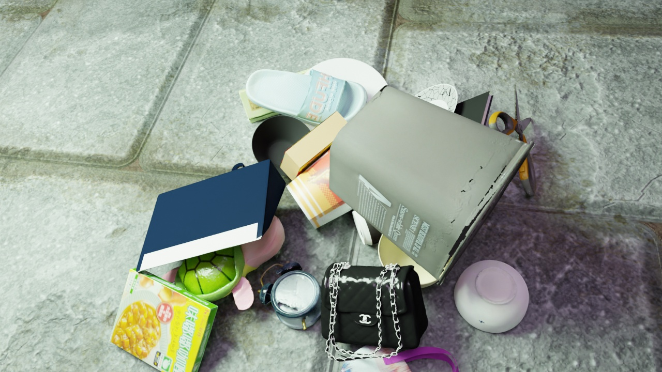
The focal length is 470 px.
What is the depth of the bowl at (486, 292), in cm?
74.2
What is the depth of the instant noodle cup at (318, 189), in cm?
85.6
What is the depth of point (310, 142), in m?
0.861
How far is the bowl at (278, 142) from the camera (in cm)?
94.4
